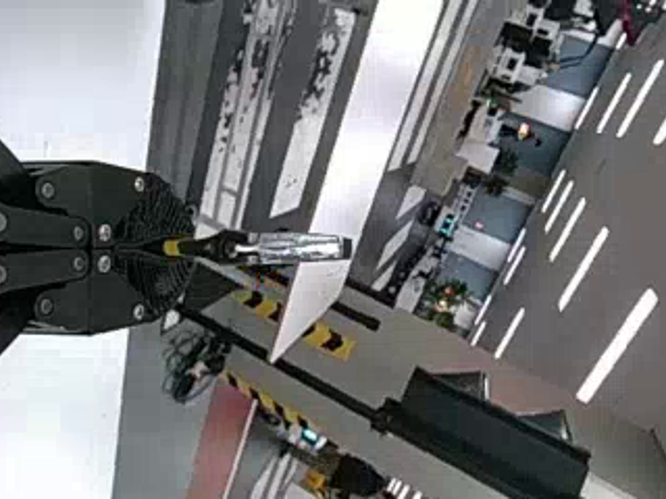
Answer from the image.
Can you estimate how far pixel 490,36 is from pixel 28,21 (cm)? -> Close to 777.3 centimeters.
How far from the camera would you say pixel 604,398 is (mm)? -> That's 3714 millimeters.
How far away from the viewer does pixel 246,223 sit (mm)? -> Approximately 2584 millimeters.
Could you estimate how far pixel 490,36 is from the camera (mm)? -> I'd estimate 6953 millimeters.
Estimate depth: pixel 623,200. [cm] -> Depth: 571.8 centimeters.
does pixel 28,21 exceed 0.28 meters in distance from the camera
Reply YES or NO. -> YES
